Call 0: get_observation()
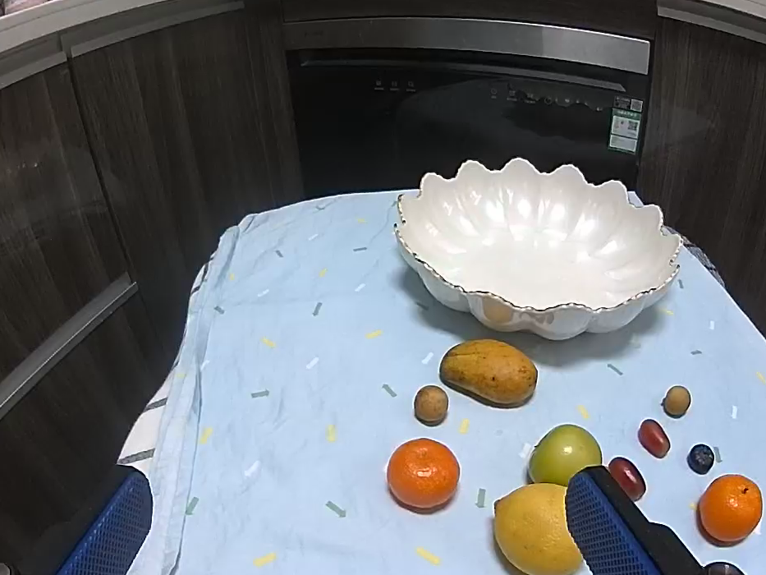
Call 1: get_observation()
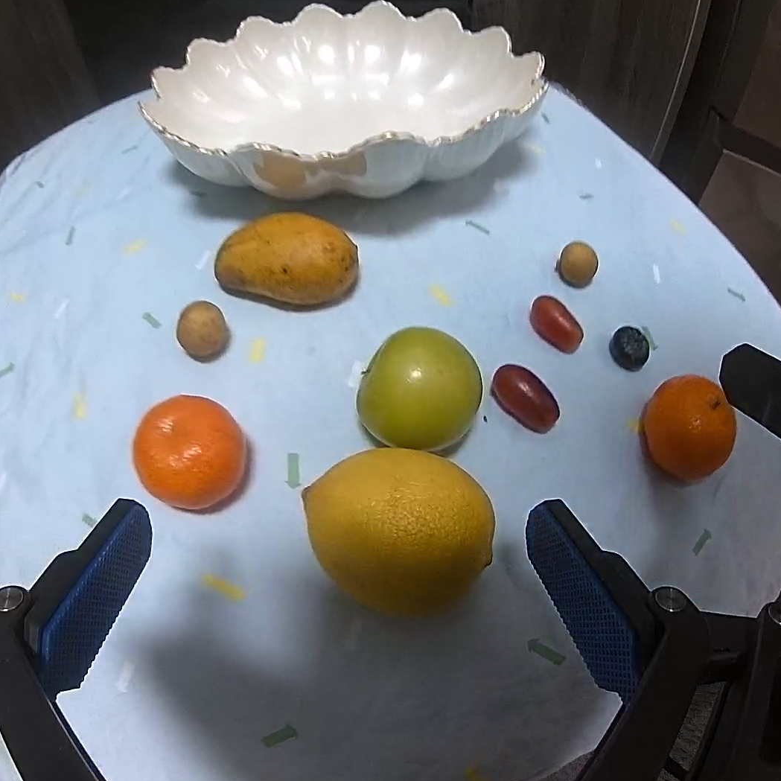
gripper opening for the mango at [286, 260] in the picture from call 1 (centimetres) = 4.8
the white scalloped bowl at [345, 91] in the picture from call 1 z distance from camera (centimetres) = 34.4
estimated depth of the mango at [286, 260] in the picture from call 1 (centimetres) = 20.9
